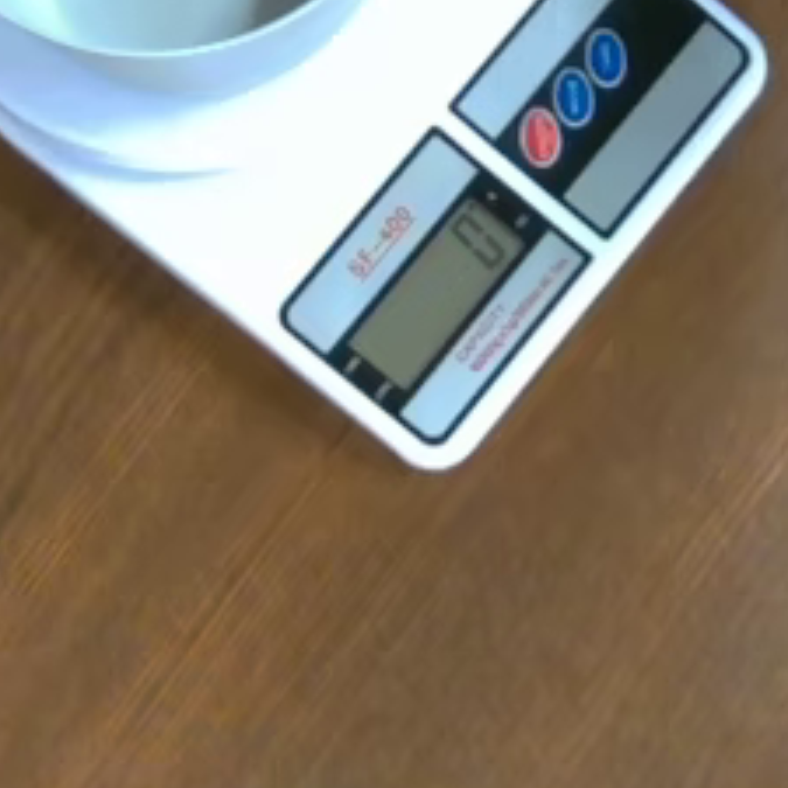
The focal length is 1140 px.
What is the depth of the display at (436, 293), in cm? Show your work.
Actual size ~ 5.3 cm
Edge pixels: (374, 369), (499, 218)
Size in pixels = sqrt((499 - 374)**2 + (369 - 218)**2) = 196 px
Distance from the camera = focal length * actual size / size in pixels = 1140 * 5.3 / 196 = 30.8 cm
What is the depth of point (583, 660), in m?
0.310
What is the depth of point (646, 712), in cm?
30.9
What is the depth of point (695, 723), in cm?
30.9
